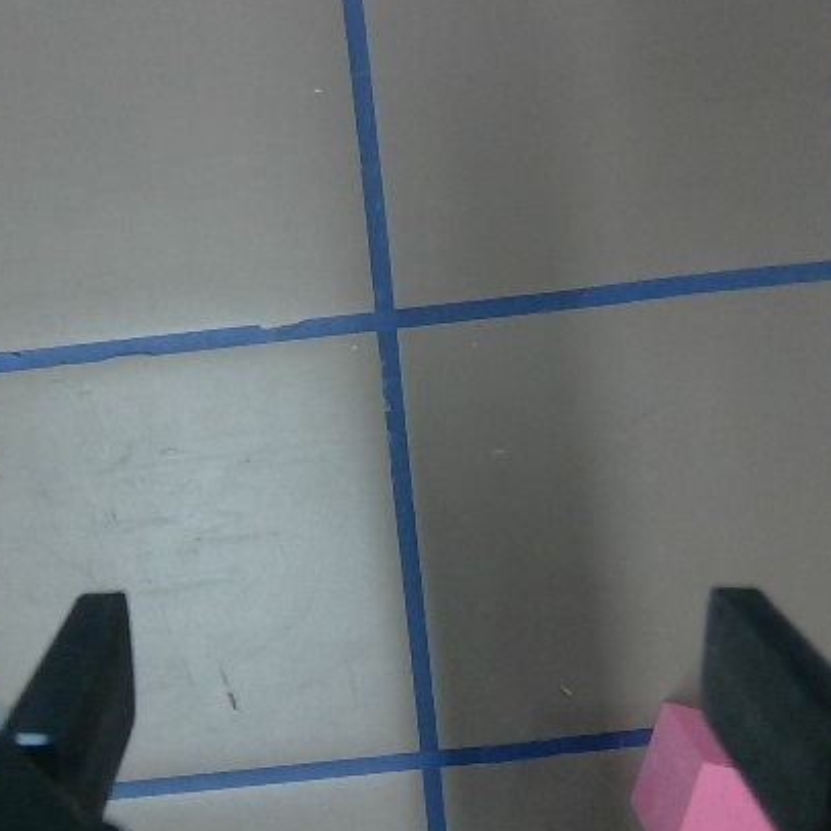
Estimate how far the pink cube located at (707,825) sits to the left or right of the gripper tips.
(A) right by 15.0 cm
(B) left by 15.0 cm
A
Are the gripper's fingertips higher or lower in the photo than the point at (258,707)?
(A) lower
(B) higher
B
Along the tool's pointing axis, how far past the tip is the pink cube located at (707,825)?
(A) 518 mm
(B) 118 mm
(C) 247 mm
C
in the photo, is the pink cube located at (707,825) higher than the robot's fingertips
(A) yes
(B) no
B
